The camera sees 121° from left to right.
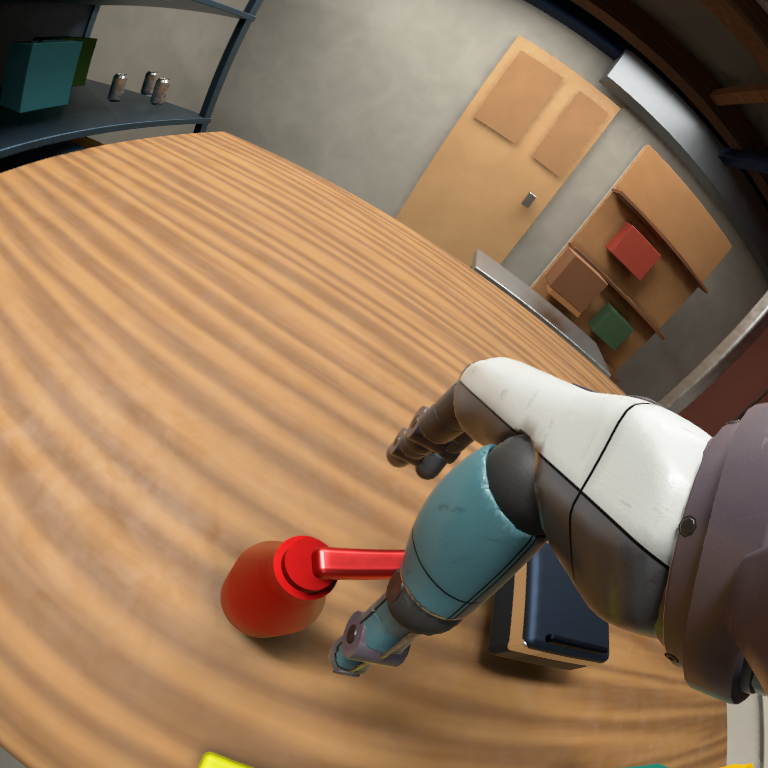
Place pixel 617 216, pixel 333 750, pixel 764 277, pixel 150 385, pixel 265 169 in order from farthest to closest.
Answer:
pixel 764 277 → pixel 617 216 → pixel 265 169 → pixel 150 385 → pixel 333 750

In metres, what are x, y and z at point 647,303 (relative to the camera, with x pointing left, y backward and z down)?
(-1.918, -2.110, -0.586)

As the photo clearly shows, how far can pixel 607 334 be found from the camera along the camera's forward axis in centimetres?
220.3

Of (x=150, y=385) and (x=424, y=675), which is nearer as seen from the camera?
(x=424, y=675)

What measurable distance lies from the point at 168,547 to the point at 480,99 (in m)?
3.323

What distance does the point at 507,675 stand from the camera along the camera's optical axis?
0.947ft

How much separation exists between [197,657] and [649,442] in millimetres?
303

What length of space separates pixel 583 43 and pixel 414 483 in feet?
11.739

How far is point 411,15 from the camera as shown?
6.327ft

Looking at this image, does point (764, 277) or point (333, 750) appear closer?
point (333, 750)

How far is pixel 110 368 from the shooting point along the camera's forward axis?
305mm

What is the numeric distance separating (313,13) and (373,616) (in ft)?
13.165

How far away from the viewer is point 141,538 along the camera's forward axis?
0.229 m

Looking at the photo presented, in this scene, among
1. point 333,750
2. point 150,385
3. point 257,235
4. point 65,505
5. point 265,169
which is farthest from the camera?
point 265,169

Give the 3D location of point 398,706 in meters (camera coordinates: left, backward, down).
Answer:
(-0.013, -0.229, 0.283)

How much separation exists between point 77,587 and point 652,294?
2.984 meters

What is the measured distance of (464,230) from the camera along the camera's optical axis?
297.8 cm

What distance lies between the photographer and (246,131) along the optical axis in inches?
112.89

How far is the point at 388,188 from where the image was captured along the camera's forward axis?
2.972 metres

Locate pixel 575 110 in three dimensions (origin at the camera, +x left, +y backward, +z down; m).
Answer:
(-1.552, -2.057, -2.216)

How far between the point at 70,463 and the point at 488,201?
3.245m

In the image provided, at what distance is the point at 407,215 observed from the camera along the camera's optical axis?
302.8 cm

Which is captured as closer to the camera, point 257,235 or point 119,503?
point 119,503
